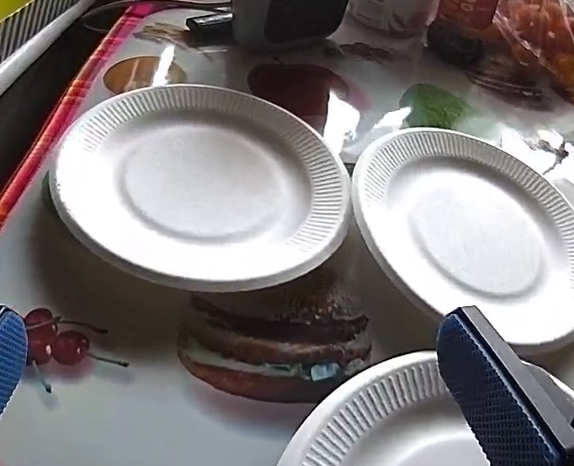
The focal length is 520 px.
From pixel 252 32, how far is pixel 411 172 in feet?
0.603

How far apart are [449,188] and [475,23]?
222 millimetres

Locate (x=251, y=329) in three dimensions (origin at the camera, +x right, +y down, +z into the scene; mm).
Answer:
(-17, 47, 247)

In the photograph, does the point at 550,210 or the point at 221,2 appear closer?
the point at 550,210

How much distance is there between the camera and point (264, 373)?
23.2cm

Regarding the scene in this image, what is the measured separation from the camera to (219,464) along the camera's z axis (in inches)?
7.84

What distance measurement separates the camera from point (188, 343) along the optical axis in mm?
236

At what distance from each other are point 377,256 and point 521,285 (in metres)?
0.101

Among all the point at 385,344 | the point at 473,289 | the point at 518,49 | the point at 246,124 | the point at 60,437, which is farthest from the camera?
the point at 518,49

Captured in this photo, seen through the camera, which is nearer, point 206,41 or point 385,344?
point 385,344

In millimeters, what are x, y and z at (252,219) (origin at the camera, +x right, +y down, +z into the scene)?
(-19, -7, 287)

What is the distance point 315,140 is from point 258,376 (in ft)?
0.551

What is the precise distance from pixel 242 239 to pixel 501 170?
196 mm

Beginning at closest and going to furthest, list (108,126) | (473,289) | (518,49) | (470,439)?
(470,439) < (473,289) < (108,126) < (518,49)

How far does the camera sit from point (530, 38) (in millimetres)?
477

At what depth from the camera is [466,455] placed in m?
0.212

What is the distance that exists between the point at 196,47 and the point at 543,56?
0.357m

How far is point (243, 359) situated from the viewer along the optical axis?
236 mm

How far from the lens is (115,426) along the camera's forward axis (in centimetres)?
20.1

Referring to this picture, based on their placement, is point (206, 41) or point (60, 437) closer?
point (60, 437)

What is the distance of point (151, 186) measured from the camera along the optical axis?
0.288m

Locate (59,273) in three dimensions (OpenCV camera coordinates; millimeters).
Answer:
(-115, 23, 245)

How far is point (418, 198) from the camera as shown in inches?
12.37
